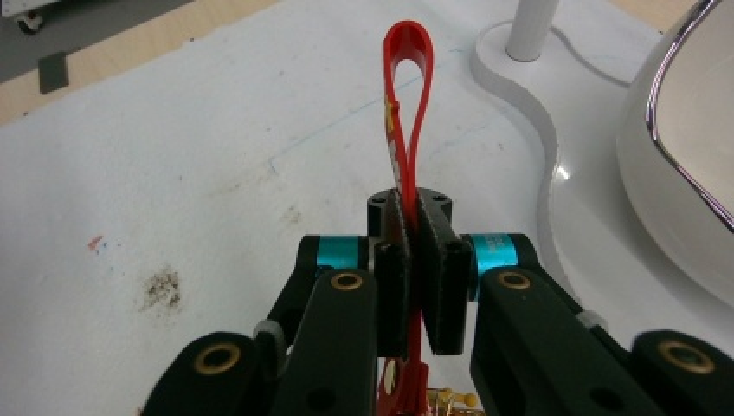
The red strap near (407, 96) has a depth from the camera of 23.5 centimeters.
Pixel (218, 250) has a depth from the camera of 19.5 centimeters.
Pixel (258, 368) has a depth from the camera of 5.3 centimeters.
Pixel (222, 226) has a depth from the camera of 20.1 centimeters.
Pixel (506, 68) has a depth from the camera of 22.1 centimeters.
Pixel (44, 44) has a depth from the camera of 135.5 centimeters.
